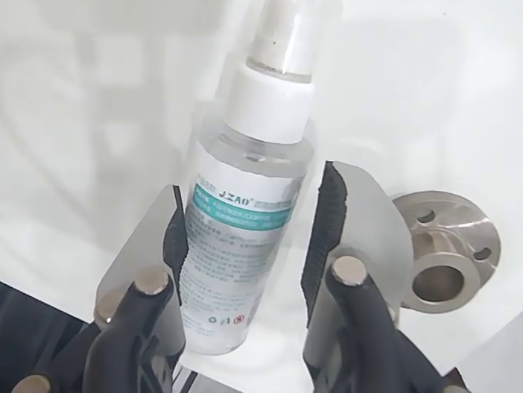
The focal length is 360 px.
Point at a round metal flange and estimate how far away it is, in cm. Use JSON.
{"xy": [457, 247], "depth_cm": 13.2}
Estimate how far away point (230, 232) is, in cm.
10.4
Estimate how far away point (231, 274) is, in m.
0.11
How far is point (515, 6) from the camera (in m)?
0.11
